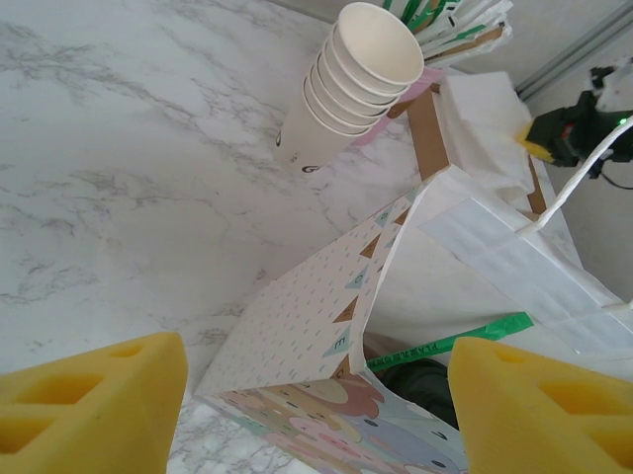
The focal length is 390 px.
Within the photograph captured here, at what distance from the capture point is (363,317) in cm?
14.7

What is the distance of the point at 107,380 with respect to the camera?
68 millimetres

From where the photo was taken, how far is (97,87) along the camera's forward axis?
1.314 ft

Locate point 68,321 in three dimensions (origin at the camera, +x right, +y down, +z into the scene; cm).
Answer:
(-20.2, 7.0, 31.4)

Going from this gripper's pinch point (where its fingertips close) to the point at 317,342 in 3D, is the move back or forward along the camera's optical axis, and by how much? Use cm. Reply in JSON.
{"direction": "forward", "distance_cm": 7.4}

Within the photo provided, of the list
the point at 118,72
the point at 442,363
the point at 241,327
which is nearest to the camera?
the point at 442,363

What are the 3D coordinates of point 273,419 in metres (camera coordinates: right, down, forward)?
(-0.026, 0.116, 0.242)

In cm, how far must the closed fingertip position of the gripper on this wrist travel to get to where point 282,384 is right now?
8.4

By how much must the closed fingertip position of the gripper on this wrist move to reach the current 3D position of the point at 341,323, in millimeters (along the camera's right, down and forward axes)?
(10, 7, 67)

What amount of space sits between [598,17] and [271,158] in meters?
0.724

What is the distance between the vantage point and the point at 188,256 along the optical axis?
380 mm

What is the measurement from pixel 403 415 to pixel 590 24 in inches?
36.42

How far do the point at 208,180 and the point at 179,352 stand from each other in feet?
1.151

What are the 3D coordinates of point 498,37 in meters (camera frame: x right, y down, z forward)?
(0.185, -0.200, 0.382)

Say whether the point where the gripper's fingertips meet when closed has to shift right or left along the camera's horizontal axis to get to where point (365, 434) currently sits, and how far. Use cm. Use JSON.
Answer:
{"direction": "right", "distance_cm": 2.2}

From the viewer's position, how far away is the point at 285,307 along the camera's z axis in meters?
0.255

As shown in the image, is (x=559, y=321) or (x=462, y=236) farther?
(x=559, y=321)

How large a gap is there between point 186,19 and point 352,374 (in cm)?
52.0

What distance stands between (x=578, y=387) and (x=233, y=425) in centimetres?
33.1

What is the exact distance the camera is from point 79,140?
1.221 feet

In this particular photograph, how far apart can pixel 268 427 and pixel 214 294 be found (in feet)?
0.475

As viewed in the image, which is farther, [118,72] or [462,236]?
[118,72]

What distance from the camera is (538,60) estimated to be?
0.818 m

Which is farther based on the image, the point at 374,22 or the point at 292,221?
the point at 292,221

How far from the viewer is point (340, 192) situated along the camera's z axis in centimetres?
50.4

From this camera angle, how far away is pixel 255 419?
275 millimetres

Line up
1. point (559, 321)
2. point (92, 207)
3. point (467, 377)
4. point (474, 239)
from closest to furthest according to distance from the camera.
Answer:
point (467, 377) < point (474, 239) < point (559, 321) < point (92, 207)
